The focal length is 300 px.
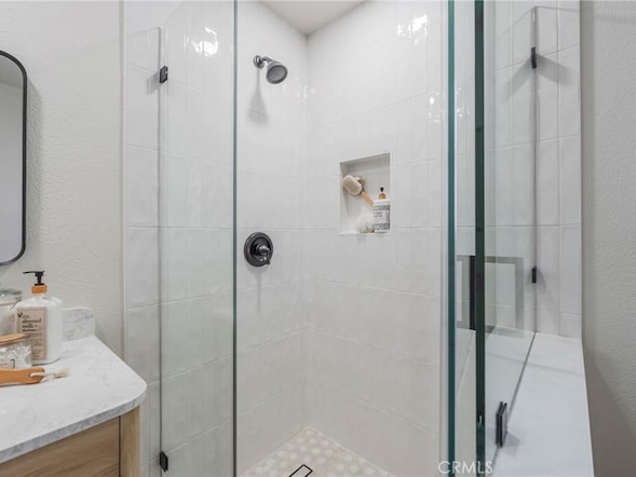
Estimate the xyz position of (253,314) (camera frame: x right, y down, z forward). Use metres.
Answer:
(-0.32, 0.38, 1.47)

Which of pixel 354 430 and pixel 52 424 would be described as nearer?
pixel 52 424

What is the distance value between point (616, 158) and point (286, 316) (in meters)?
1.49

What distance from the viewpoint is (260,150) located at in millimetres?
1509

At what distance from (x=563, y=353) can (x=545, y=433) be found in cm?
51

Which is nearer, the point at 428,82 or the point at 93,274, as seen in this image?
the point at 93,274

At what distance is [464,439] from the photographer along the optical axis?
0.32 metres

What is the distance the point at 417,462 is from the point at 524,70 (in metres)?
1.56

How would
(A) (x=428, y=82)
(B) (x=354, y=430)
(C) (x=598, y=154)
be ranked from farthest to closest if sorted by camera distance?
(B) (x=354, y=430) → (A) (x=428, y=82) → (C) (x=598, y=154)

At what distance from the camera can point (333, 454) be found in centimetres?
155

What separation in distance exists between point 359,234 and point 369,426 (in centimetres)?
95

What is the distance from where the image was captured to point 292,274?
1.66 m

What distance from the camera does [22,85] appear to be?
0.75 meters

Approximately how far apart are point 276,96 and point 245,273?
3.09 feet

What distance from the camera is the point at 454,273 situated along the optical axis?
0.31 m

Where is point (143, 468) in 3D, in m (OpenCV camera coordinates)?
(-0.60, 0.79, 1.01)

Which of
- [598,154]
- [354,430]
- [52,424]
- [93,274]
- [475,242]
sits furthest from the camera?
[354,430]

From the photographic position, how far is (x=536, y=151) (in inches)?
45.1

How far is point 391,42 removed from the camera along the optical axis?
142cm

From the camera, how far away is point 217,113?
820 mm

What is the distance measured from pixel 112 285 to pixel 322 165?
115cm

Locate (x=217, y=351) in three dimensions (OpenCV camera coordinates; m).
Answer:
(-0.28, 0.31, 0.83)

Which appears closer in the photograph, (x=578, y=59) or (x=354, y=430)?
(x=578, y=59)
